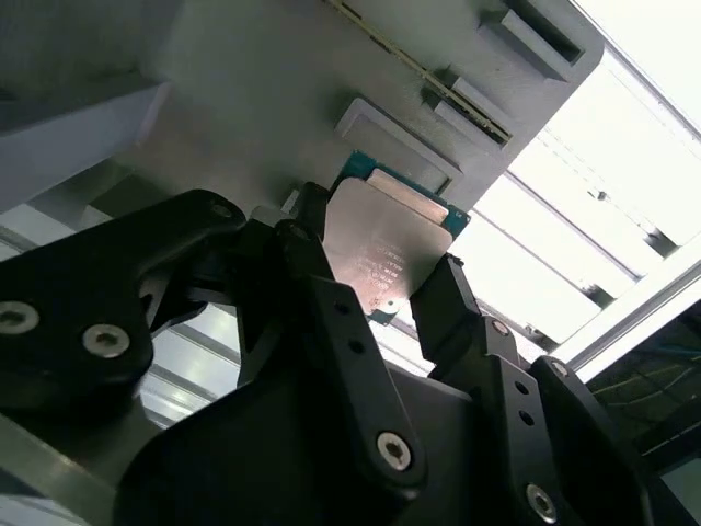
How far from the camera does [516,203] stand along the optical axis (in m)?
0.212

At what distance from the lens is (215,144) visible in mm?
194

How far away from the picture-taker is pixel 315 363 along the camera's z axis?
7.5 centimetres

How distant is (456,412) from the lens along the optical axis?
0.085 metres

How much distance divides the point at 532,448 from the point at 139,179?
7.69 inches

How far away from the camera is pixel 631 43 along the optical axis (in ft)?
0.580

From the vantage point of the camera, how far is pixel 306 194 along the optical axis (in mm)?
138

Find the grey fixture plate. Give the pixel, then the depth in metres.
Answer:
[253, 77], 0.180 metres

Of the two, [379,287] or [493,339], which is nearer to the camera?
[493,339]

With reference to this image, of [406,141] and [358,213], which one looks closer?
[358,213]

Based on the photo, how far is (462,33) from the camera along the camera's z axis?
0.170 meters

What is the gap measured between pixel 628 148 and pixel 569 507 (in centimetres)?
18.5

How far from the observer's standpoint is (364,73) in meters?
0.179

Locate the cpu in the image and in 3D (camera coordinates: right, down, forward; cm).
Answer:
(383, 247), at (1.1, -0.4, 14.2)

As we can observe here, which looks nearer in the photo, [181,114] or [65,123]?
[65,123]

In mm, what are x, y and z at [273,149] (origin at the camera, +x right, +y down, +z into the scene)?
(-34, -50, 194)

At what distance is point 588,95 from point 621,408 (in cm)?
151.7

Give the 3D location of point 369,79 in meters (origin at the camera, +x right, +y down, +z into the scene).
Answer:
(0.009, -0.075, 0.179)

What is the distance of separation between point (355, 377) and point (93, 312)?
0.136ft
